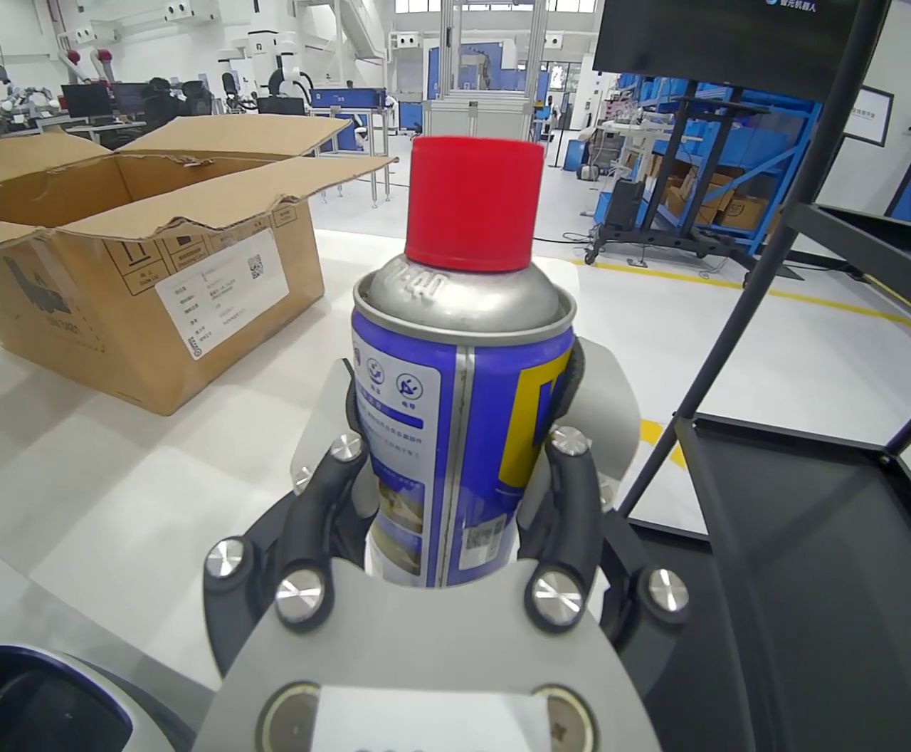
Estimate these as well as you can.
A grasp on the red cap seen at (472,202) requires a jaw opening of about 3.1 cm.
